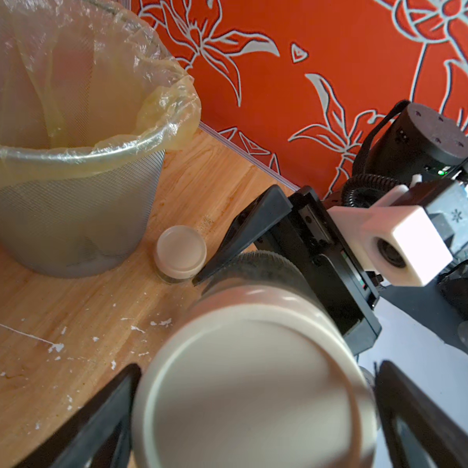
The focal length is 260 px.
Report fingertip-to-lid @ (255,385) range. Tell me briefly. Distance is 0.013 m.
